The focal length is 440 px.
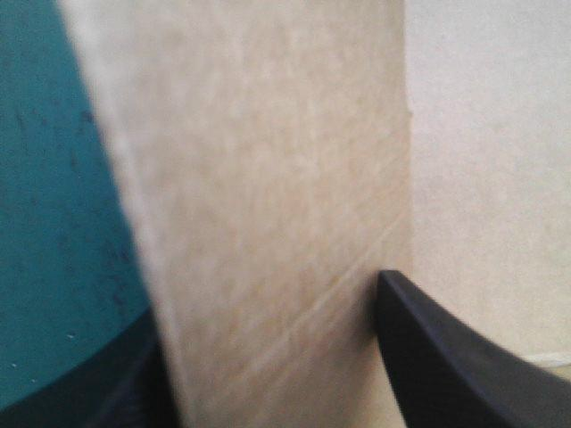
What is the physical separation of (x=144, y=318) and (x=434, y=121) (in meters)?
0.130

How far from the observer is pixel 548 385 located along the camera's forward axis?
66mm

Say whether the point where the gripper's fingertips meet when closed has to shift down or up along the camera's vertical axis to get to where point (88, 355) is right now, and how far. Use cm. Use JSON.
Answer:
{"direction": "down", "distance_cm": 4.0}

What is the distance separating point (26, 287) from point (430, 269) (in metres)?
0.170

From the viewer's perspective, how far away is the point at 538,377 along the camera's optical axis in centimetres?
6.9

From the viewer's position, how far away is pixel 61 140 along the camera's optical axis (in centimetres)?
17.7

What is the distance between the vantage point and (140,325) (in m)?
0.092

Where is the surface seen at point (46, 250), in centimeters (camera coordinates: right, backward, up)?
(-9.8, -18.6, -2.4)

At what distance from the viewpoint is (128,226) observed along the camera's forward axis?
7.17 inches

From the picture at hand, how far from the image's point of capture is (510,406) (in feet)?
0.199

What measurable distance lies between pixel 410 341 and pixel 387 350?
1.9 cm

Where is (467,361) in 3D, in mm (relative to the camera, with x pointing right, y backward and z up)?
(31, -74, -28)

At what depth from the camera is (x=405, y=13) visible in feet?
0.541

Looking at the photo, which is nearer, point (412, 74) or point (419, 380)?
point (419, 380)

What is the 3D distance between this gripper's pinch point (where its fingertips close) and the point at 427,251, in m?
0.085

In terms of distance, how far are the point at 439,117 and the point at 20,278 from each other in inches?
7.30

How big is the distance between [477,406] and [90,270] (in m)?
0.164

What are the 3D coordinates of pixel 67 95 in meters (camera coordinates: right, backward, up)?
(-0.084, -0.174, 0.038)

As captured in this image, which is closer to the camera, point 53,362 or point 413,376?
point 413,376

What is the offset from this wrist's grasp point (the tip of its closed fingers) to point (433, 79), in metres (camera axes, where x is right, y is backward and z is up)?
(0.056, -0.050, 0.075)

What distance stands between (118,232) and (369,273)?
0.107m

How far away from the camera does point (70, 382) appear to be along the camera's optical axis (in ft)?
0.237

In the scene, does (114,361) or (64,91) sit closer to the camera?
(114,361)

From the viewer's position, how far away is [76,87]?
0.173m

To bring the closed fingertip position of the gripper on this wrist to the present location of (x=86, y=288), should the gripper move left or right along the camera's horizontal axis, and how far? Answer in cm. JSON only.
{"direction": "left", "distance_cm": 8.4}
